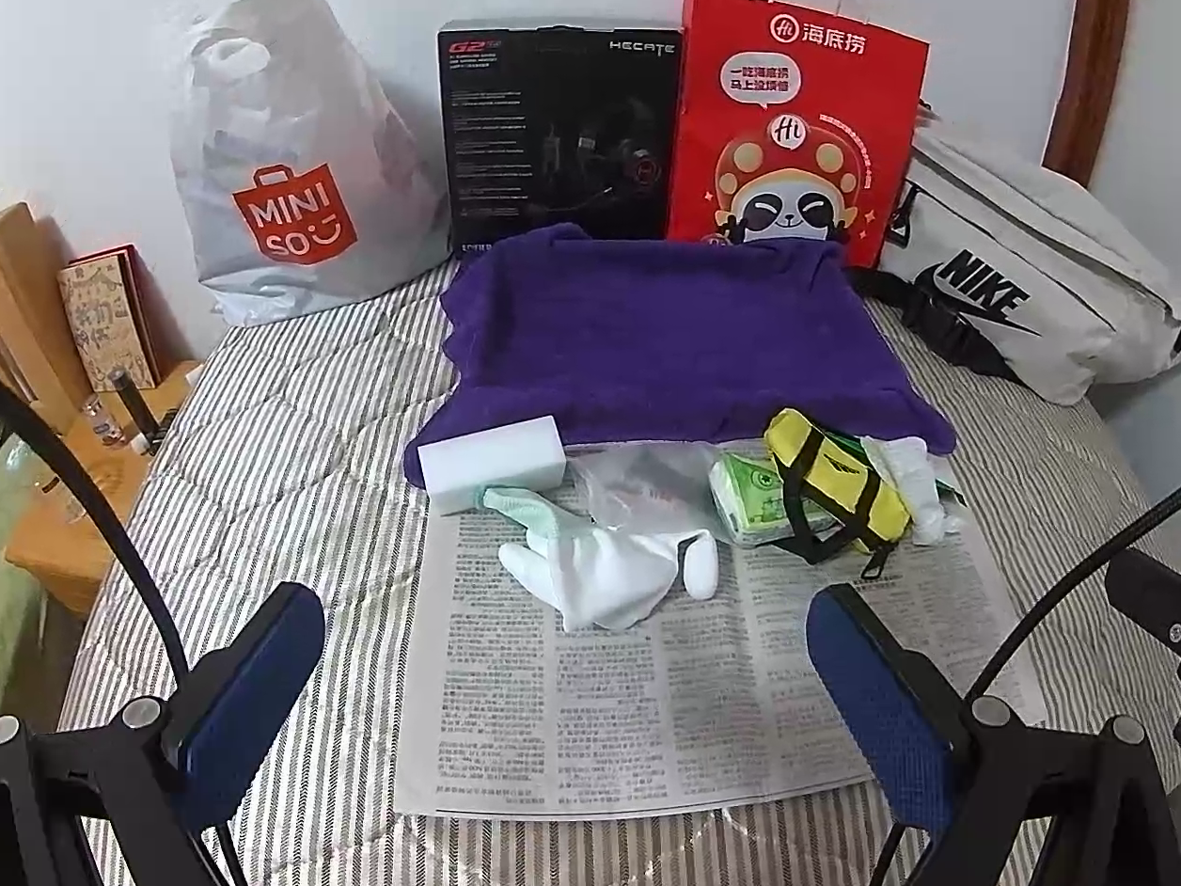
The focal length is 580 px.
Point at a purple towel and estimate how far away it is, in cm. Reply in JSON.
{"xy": [672, 336], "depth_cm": 47.2}
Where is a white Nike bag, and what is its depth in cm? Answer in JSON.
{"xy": [1037, 279], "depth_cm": 39.1}
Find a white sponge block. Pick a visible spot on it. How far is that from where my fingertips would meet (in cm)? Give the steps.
Where the fingertips would meet: at (566, 572), depth ≈ 13.1 cm
White sponge block: at (492, 464), depth ≈ 31.6 cm
Ahead = object depth - fingertip depth = 31.6 - 13.1 = 18.5 cm
Right of the fingertips ≈ -4.1 cm
Down from the fingertips ≈ -1.2 cm
Total distance = √(ahead² + right² + down²) = √(18.5² + (-4.1)² + (-1.2)²) = 19.0 cm
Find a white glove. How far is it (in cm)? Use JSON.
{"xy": [612, 572], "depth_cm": 28.3}
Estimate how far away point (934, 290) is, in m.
0.486
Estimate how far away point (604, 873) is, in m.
0.207
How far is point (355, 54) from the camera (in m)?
0.359
